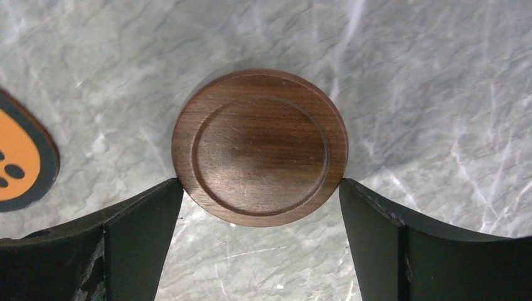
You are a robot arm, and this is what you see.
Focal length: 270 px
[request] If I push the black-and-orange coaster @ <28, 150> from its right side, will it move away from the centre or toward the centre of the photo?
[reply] Away from the centre.
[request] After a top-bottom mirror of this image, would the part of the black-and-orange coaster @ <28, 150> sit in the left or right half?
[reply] Left.
